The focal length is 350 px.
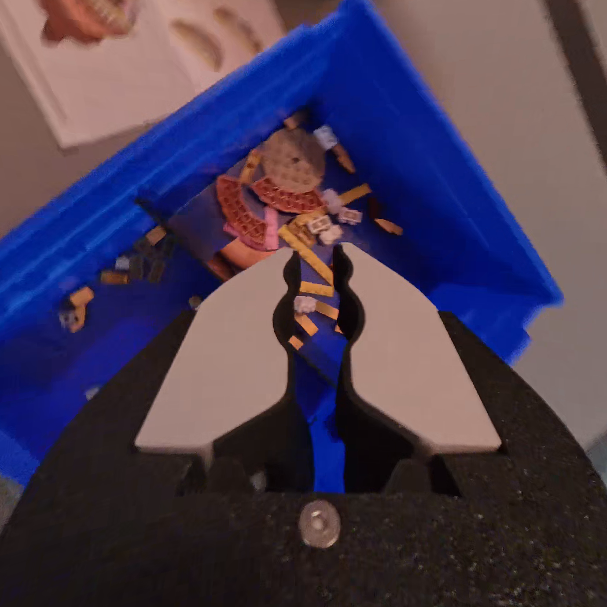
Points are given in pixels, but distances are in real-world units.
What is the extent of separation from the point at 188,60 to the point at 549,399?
433mm

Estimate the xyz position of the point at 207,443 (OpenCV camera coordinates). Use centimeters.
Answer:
(-1.7, 2.5, 6.6)

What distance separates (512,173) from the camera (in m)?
0.311

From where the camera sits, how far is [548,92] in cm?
31.0

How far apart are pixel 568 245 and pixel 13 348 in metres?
0.459

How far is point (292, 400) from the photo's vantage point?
0.242 ft

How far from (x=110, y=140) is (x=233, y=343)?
22.9 centimetres

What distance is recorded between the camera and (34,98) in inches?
9.06

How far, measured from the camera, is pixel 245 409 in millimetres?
71

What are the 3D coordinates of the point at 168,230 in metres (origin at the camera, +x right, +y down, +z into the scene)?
(-0.072, -0.040, 0.192)

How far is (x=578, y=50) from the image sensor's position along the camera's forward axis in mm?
312

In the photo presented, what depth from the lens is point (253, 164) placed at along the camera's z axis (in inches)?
9.78

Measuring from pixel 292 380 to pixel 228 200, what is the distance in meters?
0.199

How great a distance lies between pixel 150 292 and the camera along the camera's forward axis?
0.248 m

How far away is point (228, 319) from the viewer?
0.303 ft

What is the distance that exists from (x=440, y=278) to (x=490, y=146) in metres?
0.133

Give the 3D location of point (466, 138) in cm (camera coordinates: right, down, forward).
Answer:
(14.5, -14.8, 29.7)
